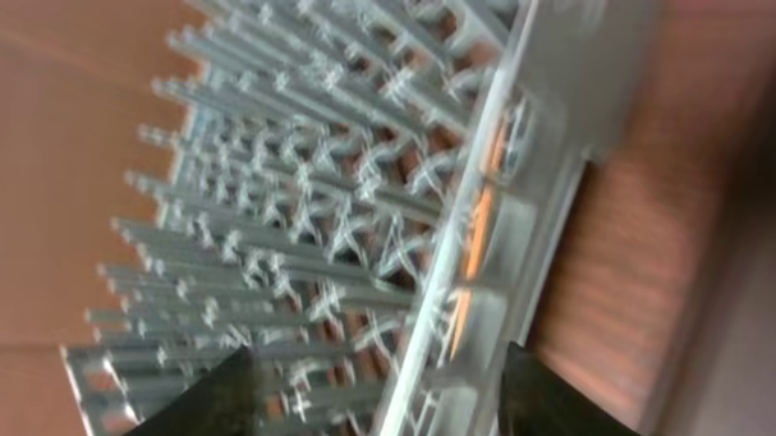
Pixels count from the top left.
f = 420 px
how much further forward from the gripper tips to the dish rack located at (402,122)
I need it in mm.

218 mm.

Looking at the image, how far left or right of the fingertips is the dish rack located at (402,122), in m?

0.020 m to the right.

